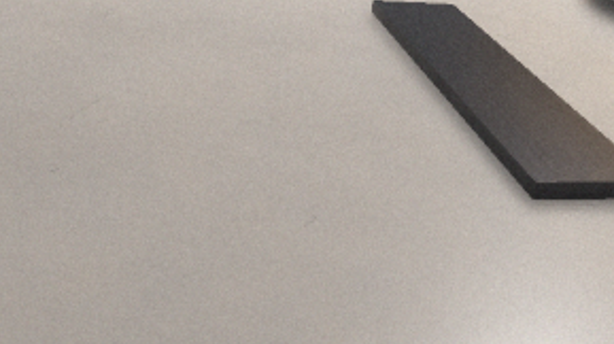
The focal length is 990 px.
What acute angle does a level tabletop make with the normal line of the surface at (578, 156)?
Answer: 90°
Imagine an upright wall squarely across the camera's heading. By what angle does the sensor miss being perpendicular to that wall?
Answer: 65°
